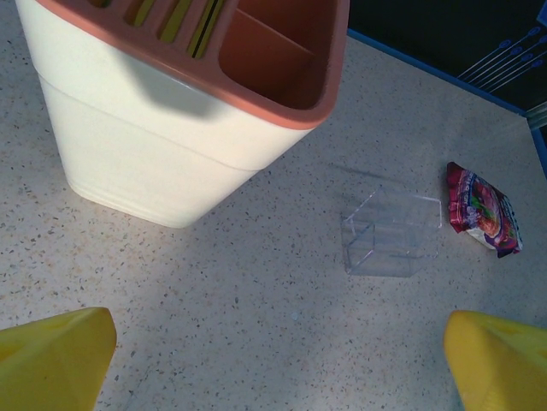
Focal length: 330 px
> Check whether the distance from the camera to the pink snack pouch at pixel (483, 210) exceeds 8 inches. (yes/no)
Yes
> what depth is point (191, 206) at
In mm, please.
245 millimeters
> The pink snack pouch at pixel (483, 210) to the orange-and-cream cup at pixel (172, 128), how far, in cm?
46.8 centimeters
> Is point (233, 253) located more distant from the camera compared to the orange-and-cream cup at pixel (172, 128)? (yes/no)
Yes
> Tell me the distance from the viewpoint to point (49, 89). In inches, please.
5.9 inches
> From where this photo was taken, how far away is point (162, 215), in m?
0.273 meters
